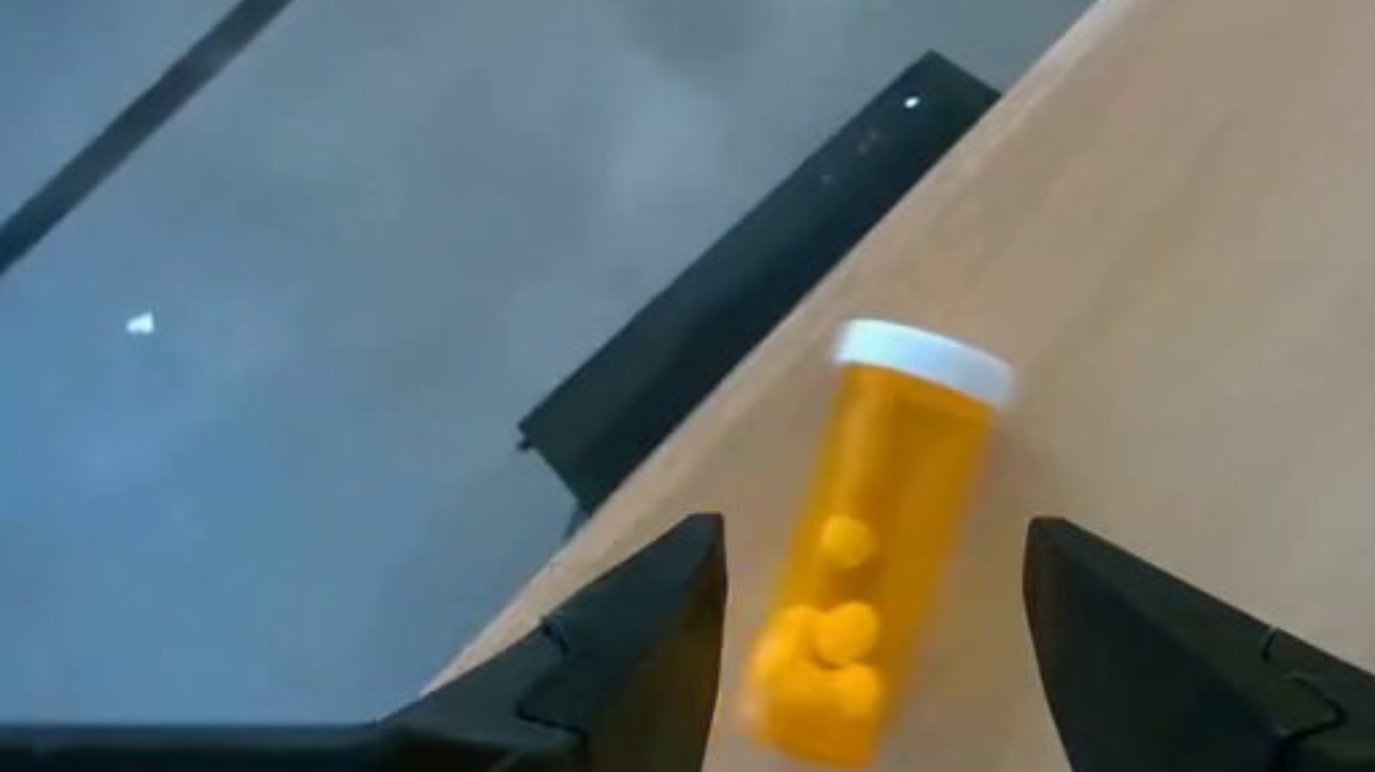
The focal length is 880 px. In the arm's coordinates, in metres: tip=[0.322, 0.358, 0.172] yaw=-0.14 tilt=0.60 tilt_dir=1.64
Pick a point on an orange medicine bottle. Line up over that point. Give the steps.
Orange medicine bottle: pixel (862, 587)
Where the gripper would land: (901, 571)
Gap right in the picture: about -0.007 m
Gap up in the picture: about -0.003 m
Picture right, in the arm's axes = (cos(yaw), sin(yaw)) = (cos(-0.14), sin(-0.14)) = (0.990, -0.140)
Picture up, in the arm's axes = (-sin(yaw), cos(yaw)) = (0.140, 0.990)
Move = gap right * picture right + gap up * picture up = -0.007 * (0.990, -0.140) + (-0.003) * (0.140, 0.990) = (-0.007, -0.002) m
New position = tip + move = (0.322, 0.358) + (-0.007, -0.002) = (0.315, 0.356) m
Length of the move = sqrt((-0.007)^2 + (-0.002)^2) = 0.007 m
Already lined up (within 0.02 m)? 0.007 < 0.02, so yes
